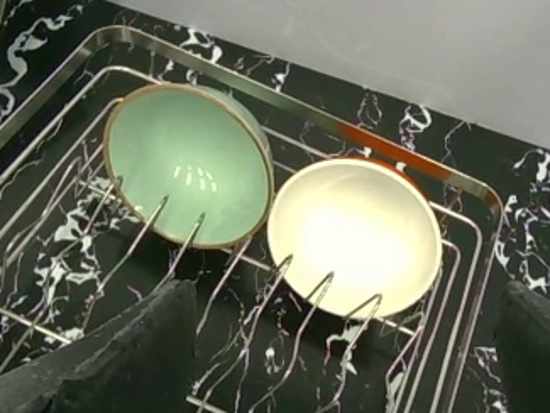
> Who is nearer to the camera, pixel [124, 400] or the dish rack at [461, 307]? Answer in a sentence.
Checking pixel [124, 400] against the dish rack at [461, 307], the one with less depth is pixel [124, 400].
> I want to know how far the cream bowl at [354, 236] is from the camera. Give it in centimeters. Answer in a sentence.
The distance from the camera to the cream bowl at [354, 236] is 44.8 cm.
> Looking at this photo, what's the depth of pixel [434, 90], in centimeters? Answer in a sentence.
The range from the camera to pixel [434, 90] is 61.0 cm.
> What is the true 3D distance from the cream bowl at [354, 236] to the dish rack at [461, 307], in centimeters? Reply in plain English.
Straight-line distance, the cream bowl at [354, 236] to the dish rack at [461, 307]: 12.5 cm.
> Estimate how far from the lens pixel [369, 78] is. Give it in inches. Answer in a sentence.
The depth of pixel [369, 78] is 24.5 in.
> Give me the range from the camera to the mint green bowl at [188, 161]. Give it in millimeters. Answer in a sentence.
The depth of the mint green bowl at [188, 161] is 469 mm.
